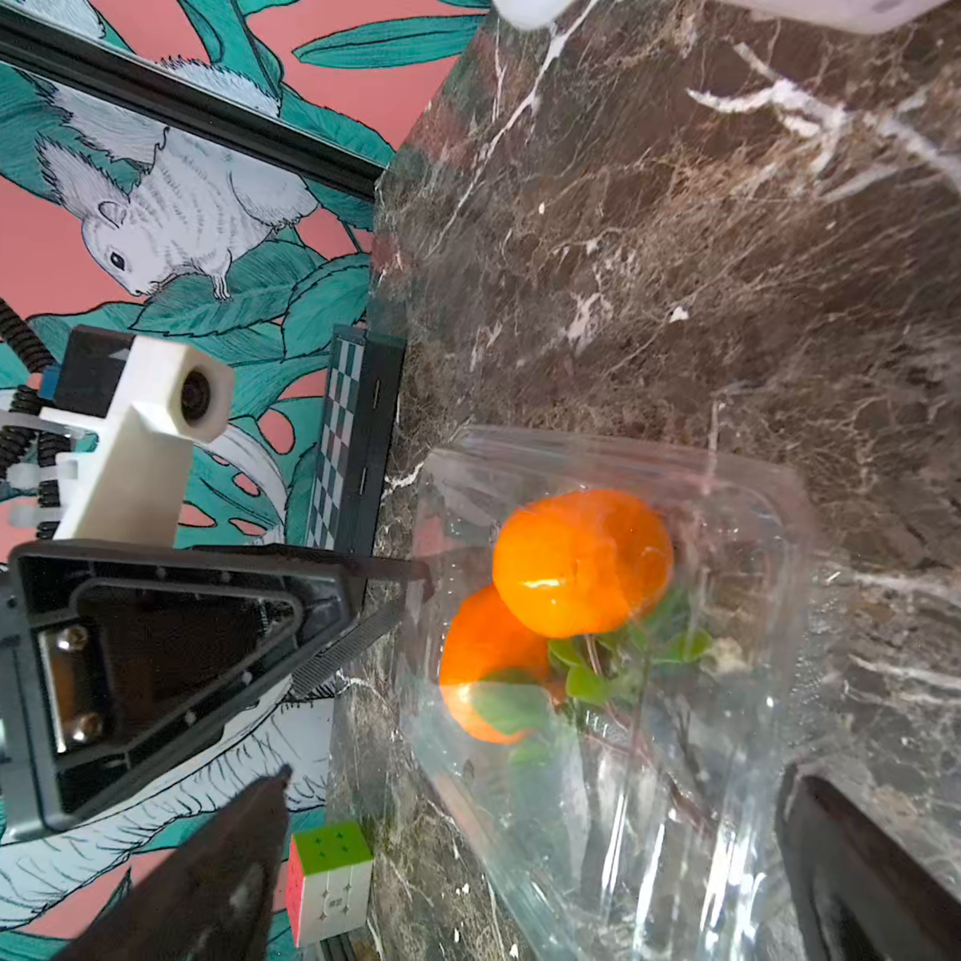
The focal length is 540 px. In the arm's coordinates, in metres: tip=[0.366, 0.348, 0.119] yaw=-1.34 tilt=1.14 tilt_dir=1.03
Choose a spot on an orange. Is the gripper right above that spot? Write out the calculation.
Orange: at (584, 548)
Spot straight below the gripper: (847, 742)
Offset right in the picture ≈ -0.049 m
Offset up in the picture ≈ 0.050 m
Picture right, in the arm's axes = (cos(yaw), sin(yaw)) = (cos(-1.34), sin(-1.34)) = (0.229, -0.973)
Picture up, in the arm's axes = (-sin(yaw), cos(yaw)) = (0.973, 0.229)
Move = offset right × picture right + offset up × picture up = -0.049 × (0.229, -0.973) + 0.050 × (0.973, 0.229) = (0.037, 0.059) m
Goal = tip + move = (0.366, 0.348) + (0.037, 0.059) = (0.403, 0.407) m
Distance to move = √(0.037² + 0.059²) = 0.070 m
Lined up (within 0.02 m)? 0.070 ≥ 0.02, so no
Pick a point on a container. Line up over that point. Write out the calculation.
Container: at (616, 815)
Spot straight below the gripper: (847, 742)
Offset right in the picture ≈ -0.096 m
Offset up in the picture ≈ -0.042 m
Picture right, in the arm's axes = (cos(yaw), sin(yaw)) = (cos(-1.34), sin(-1.34)) = (0.229, -0.973)
Picture up, in the arm's axes = (-sin(yaw), cos(yaw)) = (0.973, 0.229)
Move = offset right × picture right + offset up × picture up = -0.096 × (0.229, -0.973) + (-0.042) × (0.973, 0.229) = (-0.063, 0.084) m
Goal = tip + move = (0.366, 0.348) + (-0.063, 0.084) = (0.303, 0.432) m
Distance to move = √((-0.063)² + 0.084²) = 0.105 m
Lined up before moving (within 0.02 m)? 0.105 ≥ 0.02, so no
